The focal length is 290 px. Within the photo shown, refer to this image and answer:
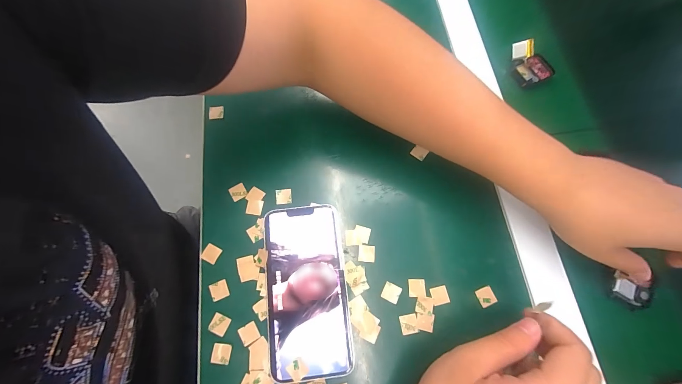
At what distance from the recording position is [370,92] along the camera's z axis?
234 mm

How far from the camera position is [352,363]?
239mm

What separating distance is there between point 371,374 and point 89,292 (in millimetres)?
218

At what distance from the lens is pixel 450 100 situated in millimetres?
216

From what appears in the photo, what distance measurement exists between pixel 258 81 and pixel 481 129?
176 mm

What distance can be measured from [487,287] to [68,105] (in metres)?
0.330

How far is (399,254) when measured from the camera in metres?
0.275

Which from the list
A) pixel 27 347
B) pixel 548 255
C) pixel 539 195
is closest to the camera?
pixel 27 347

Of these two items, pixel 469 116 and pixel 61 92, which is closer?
pixel 61 92

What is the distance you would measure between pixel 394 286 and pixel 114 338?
225 millimetres

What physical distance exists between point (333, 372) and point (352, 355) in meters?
0.019

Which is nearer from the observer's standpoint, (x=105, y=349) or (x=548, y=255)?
(x=105, y=349)

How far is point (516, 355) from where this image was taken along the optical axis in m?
0.191

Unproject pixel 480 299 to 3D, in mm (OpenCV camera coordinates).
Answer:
(127, 98, 262)

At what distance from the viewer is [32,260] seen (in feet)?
0.499

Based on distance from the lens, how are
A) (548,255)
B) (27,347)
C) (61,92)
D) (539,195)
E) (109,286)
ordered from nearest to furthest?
(61,92) < (27,347) < (109,286) < (539,195) < (548,255)

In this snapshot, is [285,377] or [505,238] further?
[505,238]

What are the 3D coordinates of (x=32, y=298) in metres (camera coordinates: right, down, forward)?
(-0.171, 0.059, 0.160)

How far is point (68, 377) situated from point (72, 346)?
0.80 inches

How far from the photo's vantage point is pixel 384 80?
0.223 m

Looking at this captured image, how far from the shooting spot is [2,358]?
0.153m

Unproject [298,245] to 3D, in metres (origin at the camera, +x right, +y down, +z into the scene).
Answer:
(-0.039, 0.049, 0.265)

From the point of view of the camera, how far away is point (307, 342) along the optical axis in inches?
9.52
